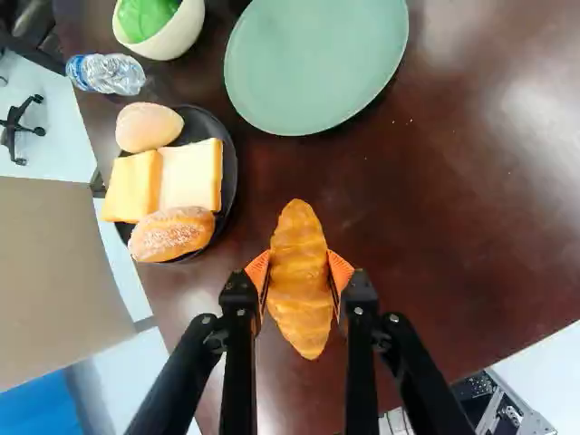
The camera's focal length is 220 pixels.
Question: The croissant is where the round roll has to end up. Which way does it move, left or right?
Answer: right

Question: Which side is the black plate @ 202,126 on compared to the green plate @ 309,62 in the image, right or left?
Answer: left

Question: Considering only width, is the round roll narrow enough to pass between fingers opened to 10 cm? (yes/no)
Answer: yes

Question: Is the green plate @ 309,62 at a smaller or larger distance from the camera than the croissant? Say closer or farther.
Answer: farther

Question: Tell me whether the round roll needs to go down or up in the image to reach the black plate @ 202,126.
Answer: up

